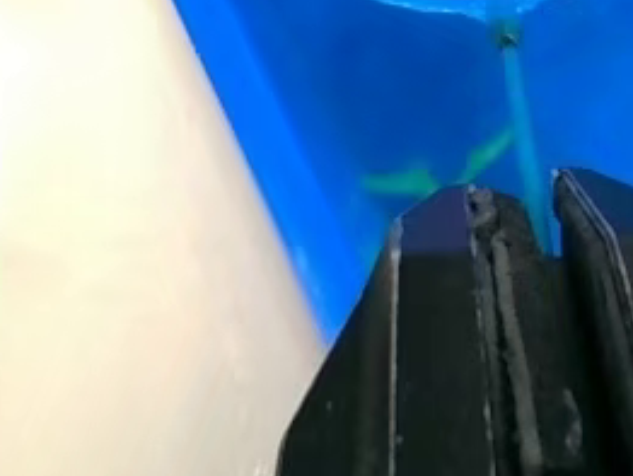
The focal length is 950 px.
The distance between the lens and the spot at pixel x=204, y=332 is 24.8 cm.
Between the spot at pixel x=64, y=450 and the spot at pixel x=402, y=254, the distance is 19.8 cm.
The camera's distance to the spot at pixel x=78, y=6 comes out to 30.8 cm.
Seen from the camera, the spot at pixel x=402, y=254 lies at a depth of 7.3 cm.
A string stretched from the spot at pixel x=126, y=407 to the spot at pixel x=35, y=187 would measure 7.5 cm.
